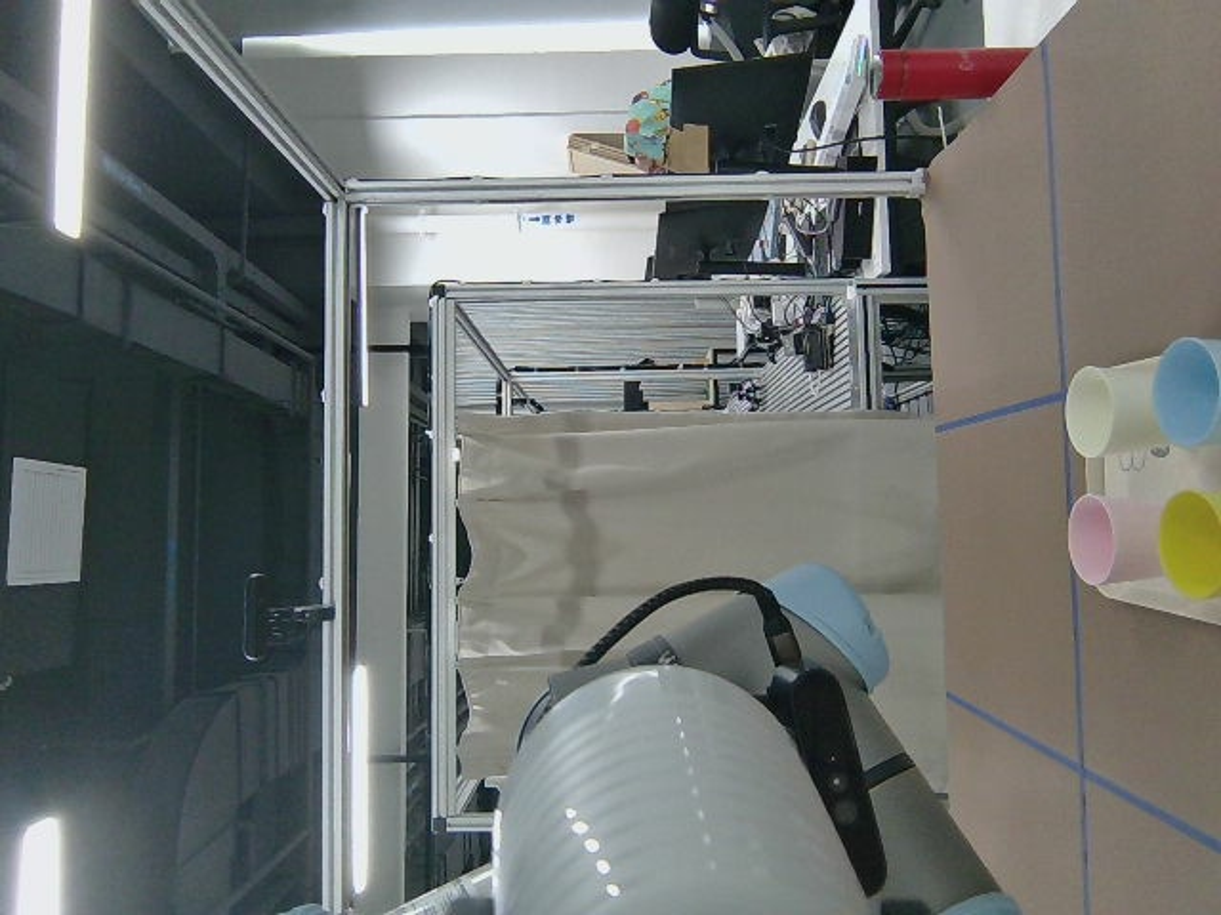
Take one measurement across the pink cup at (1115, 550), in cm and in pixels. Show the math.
True size: about 6.7 cm
Endpoints: (1115, 498), (1115, 582)
Size in the image = 582 - 498 = 84 px
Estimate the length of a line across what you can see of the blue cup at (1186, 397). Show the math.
True size: about 7.5 cm
Endpoints: (1186, 338), (1186, 447)
Size in the image = 447 - 338 = 109 px
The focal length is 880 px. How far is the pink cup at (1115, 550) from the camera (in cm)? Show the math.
Depth = focal length * true size / size in the image = 880 * 6.7 / 84 = 70.2 cm
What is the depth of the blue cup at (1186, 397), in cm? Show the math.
Depth = focal length * true size / size in the image = 880 * 7.5 / 109 = 60.6 cm
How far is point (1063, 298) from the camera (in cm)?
94.5
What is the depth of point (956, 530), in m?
1.262
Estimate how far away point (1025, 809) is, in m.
1.054
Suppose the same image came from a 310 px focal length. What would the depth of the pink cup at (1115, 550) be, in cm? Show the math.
Depth = focal length * true size / size in the image = 310 * 6.7 / 84 = 24.7 cm
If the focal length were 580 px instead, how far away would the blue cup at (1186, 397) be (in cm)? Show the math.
Depth = focal length * true size / size in the image = 580 * 7.5 / 109 = 39.9 cm
